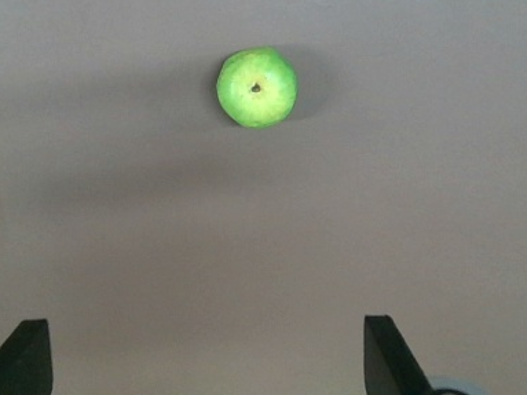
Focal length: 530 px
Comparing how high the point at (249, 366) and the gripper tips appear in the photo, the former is lower.
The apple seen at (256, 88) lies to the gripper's right.
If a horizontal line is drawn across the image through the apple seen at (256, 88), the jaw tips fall below it.
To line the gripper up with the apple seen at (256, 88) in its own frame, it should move 0.027 meters right and 0.062 meters up.
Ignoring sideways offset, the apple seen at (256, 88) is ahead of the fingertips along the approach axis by 0.334 meters.
